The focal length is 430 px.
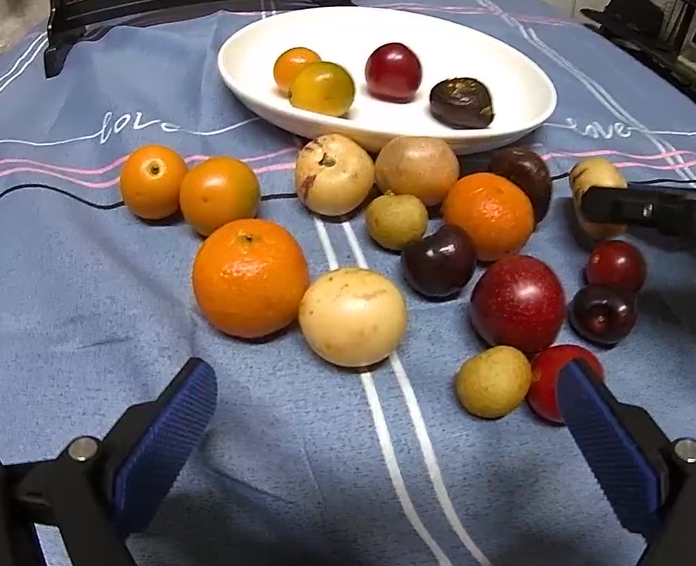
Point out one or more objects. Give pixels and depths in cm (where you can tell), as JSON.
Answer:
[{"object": "white plate", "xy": [523, 126], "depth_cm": 22.2}, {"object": "blue tablecloth", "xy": [5, 327]}]

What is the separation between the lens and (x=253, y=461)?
0.425 feet

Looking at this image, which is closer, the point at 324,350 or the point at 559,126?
the point at 324,350

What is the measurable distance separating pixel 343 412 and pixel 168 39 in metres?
0.389

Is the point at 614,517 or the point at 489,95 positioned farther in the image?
the point at 489,95

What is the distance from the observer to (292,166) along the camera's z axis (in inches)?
9.21

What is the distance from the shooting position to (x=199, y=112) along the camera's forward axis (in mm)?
269

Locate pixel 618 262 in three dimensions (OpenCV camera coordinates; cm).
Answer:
(13.0, -0.7, 17.6)

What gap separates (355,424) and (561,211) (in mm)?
177

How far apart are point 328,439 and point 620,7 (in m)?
1.431

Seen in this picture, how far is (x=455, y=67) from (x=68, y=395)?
1.218 feet

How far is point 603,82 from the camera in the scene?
14.43 inches

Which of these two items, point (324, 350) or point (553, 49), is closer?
point (324, 350)

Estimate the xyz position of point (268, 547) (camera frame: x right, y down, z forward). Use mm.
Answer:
(-26, 84, 114)

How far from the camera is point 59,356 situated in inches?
5.76

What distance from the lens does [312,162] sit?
203mm

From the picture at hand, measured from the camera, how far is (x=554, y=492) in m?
0.129

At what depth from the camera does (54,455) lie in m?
0.122
